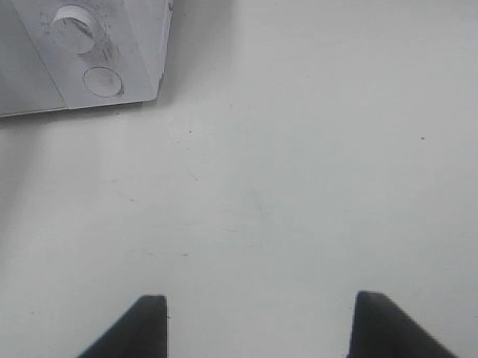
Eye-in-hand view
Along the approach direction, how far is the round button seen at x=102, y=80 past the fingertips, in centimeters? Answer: 41.5
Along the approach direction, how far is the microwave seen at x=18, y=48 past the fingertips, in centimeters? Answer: 39.6
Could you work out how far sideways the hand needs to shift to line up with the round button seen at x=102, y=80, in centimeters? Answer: left 14.1
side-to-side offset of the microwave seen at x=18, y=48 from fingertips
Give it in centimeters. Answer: left 20.8
